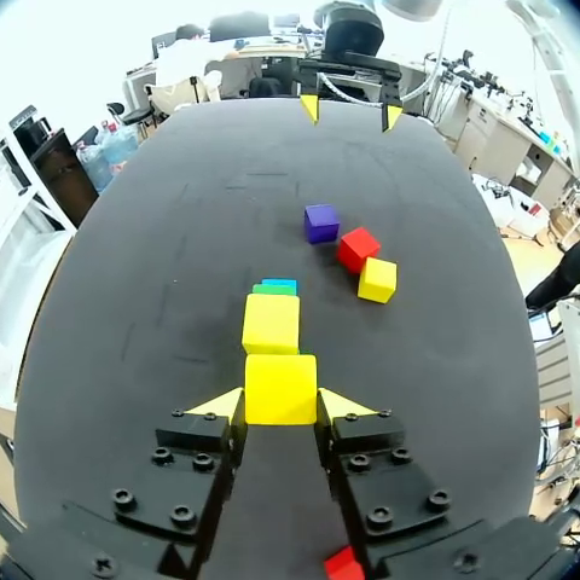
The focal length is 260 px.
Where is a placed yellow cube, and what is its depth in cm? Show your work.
Location: (271, 322)
Opposite edges: (243, 323), (299, 323)
Size in pixels = 299 - 243 = 56 px
Physical size ~ 3.1 cm
Distance from the camera = focal length * physical size / size in pixels = 260 * 3.1 / 56 = 14.4 cm
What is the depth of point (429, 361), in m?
0.21
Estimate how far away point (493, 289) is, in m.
0.25
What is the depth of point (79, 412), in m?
0.18
